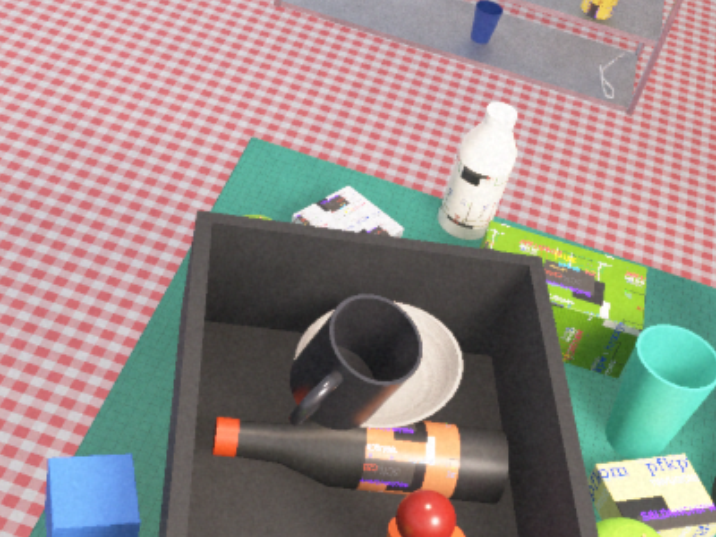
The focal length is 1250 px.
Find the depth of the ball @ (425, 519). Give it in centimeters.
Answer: 87.4
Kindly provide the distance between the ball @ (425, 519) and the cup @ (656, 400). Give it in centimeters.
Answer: 26.8
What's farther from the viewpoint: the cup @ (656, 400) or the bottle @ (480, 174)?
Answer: bottle
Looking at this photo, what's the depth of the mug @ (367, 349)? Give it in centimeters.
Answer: 97.4
